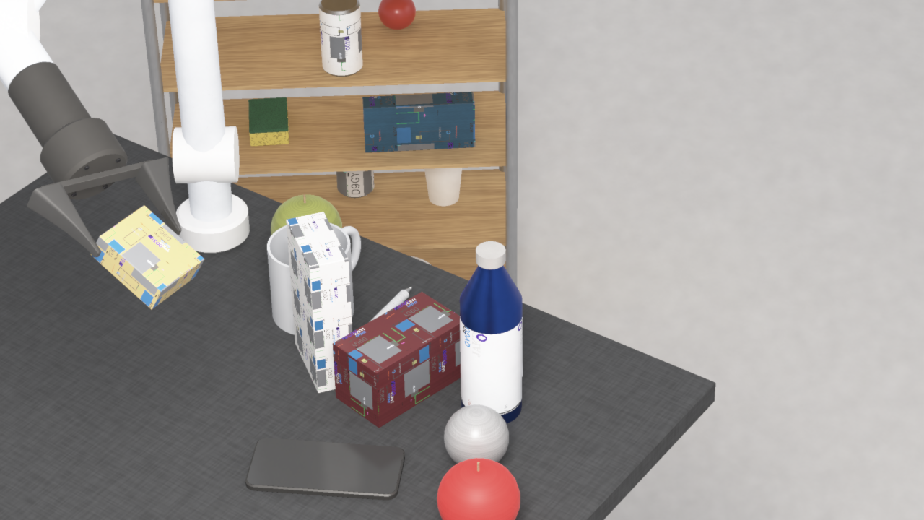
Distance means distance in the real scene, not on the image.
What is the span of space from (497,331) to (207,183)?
464 millimetres

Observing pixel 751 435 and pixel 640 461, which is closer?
pixel 640 461

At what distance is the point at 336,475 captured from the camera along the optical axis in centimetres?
221.7

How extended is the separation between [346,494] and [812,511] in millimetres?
1414

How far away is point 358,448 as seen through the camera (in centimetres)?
224.9

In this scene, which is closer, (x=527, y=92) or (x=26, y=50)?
(x=26, y=50)

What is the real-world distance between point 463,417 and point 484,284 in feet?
0.447

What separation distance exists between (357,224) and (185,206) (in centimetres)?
122.9

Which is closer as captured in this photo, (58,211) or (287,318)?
(58,211)

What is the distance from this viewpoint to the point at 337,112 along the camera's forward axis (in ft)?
12.339

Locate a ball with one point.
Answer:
(476, 434)

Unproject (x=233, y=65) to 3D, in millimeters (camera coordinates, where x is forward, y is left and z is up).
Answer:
(3573, 375, 319)

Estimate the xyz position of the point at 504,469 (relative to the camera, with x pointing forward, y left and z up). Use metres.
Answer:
(2.134, -0.041, -0.205)

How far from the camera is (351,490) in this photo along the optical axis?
2198mm

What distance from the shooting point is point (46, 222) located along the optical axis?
259.5 centimetres

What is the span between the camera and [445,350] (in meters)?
2.309

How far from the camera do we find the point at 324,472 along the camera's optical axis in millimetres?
2220

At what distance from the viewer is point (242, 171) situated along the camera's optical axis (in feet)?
11.877
